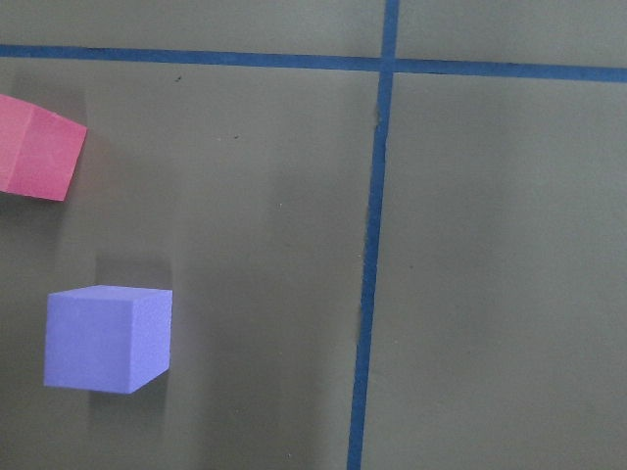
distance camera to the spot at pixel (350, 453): 335 mm
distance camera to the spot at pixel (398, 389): 332 mm
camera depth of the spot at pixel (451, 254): 330 mm
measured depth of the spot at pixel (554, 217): 322 mm
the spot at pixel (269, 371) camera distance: 342 mm
